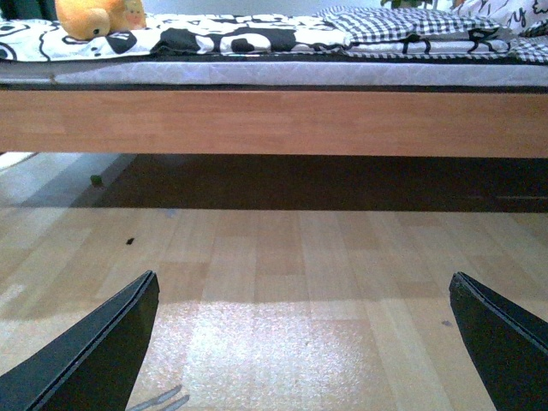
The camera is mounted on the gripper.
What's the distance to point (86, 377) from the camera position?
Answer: 0.07 metres.
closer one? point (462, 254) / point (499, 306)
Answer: Point (499, 306).
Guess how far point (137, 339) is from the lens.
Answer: 0.09 metres.
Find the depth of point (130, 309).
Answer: 0.08 metres.
